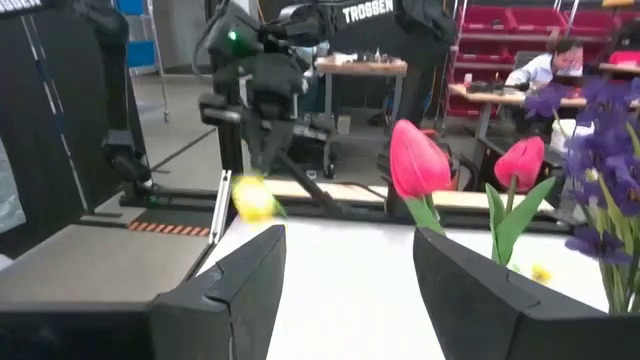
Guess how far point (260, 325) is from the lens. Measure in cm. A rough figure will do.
8 cm.
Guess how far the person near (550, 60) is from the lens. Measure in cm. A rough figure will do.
287 cm.
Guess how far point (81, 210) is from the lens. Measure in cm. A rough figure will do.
226 cm.
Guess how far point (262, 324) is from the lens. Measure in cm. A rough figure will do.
8 cm.
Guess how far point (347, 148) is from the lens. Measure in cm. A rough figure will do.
341 cm.
